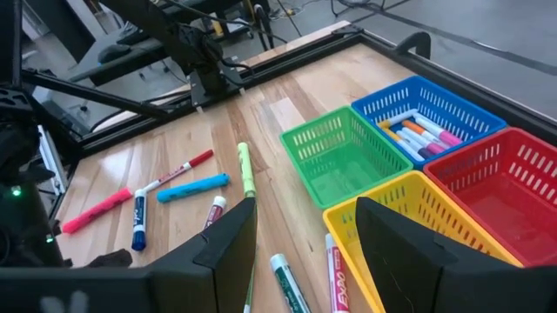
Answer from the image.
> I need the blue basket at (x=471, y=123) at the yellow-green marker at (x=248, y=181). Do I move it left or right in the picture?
Left
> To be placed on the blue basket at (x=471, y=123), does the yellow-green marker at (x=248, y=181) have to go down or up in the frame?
Up
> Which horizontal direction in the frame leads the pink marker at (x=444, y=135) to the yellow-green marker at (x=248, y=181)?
Left
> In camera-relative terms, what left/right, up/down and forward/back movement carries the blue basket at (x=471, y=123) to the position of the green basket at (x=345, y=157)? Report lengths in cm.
Left by 14.0cm; down by 4.3cm; forward by 7.0cm
